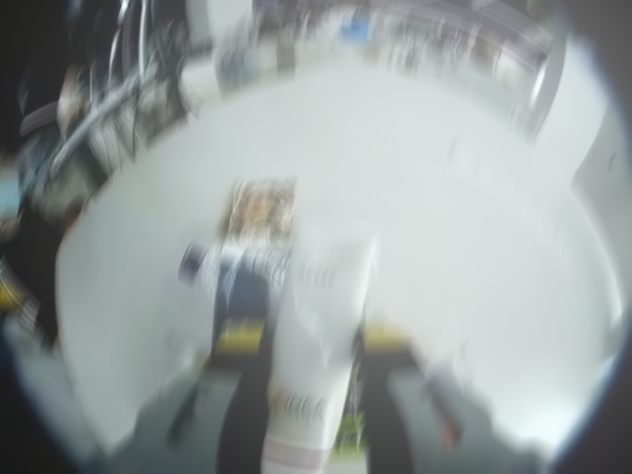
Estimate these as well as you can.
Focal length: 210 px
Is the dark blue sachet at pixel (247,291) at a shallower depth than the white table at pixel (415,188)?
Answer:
yes
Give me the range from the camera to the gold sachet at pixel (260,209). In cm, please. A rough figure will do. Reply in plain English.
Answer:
Relative to the camera, the gold sachet at pixel (260,209) sits at a depth of 18 cm.
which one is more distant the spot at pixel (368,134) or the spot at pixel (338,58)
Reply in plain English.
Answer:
Between the spot at pixel (338,58) and the spot at pixel (368,134), the one that lies farther from the camera is the spot at pixel (338,58).
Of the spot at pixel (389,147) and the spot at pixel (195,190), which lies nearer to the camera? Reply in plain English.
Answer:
From the camera's viewpoint, the closer of the spot at pixel (389,147) and the spot at pixel (195,190) is the spot at pixel (195,190).
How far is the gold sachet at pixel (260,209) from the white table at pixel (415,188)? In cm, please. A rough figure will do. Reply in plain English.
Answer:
Taking depth into account, the gold sachet at pixel (260,209) and the white table at pixel (415,188) are 15 cm apart.
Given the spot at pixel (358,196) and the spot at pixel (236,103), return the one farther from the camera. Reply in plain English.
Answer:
Between the spot at pixel (358,196) and the spot at pixel (236,103), the one lying at greater depth is the spot at pixel (236,103).
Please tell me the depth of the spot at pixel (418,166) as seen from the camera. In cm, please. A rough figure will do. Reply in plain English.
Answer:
The distance between the camera and the spot at pixel (418,166) comes out to 21 cm.
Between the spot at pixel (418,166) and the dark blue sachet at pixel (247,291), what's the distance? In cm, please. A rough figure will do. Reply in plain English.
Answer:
Measured point to point, the spot at pixel (418,166) and the dark blue sachet at pixel (247,291) are 22 cm apart.
